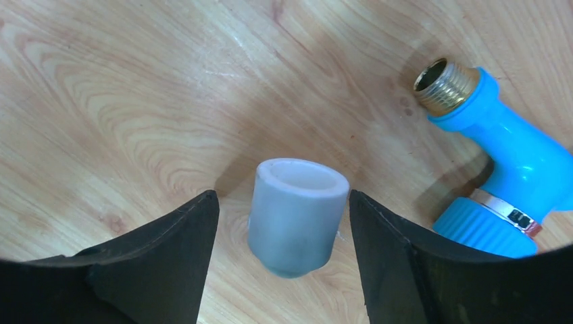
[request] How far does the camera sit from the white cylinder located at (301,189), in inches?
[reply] In camera coordinates, the white cylinder located at (301,189) has a depth of 3.8 inches.
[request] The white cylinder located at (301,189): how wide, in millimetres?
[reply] The true width of the white cylinder located at (301,189) is 32 millimetres.
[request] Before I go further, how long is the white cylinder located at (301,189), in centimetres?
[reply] The object referred to as the white cylinder located at (301,189) is roughly 4.5 centimetres long.
